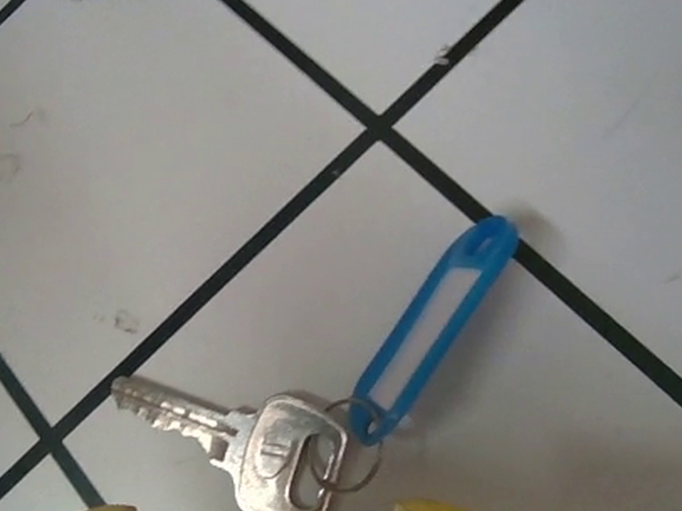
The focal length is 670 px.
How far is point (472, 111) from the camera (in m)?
0.14
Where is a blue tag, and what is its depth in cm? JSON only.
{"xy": [435, 323], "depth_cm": 13.2}
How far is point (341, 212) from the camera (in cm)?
14.2
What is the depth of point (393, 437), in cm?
12.9
